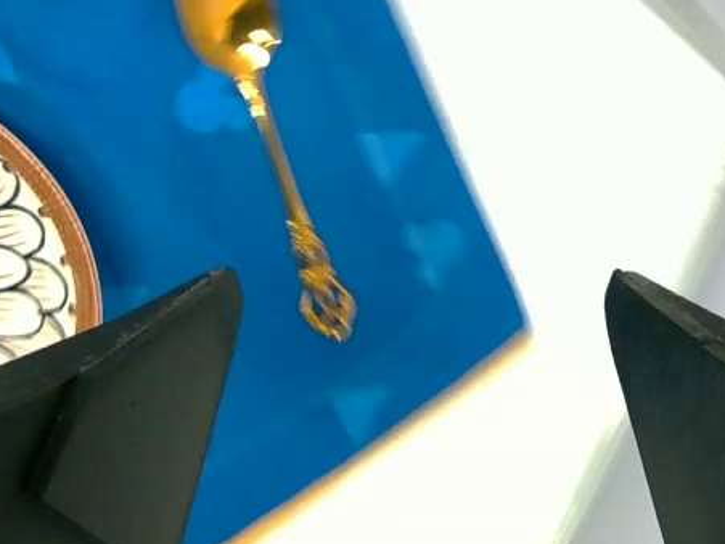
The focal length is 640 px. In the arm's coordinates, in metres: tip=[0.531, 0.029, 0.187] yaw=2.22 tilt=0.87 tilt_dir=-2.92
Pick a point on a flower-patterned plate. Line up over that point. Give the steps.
Flower-patterned plate: pixel (4, 285)
Where the gripper would land: (267, 206)
Offset right in the image: about -0.111 m
Offset up in the image: about -0.026 m
Image right, in the arm's axes = (cos(yaw), sin(yaw)) = (cos(2.22), sin(2.22)) = (-0.605, 0.797)
Image up, in the arm's axes = (-sin(yaw), cos(yaw)) = (-0.797, -0.605)
Move = offset right * image right + offset up * image up = -0.111 * (-0.605, 0.797) + (-0.026) * (-0.797, -0.605) = (0.088, -0.073) m
New position = tip + move = (0.531, 0.029) + (0.088, -0.073) = (0.619, -0.044) m
Distance to move = sqrt(0.088^2 + (-0.073)^2) = 0.114 m
Lined up before moving (within 0.02 m)? 0.114 >= 0.02, so no
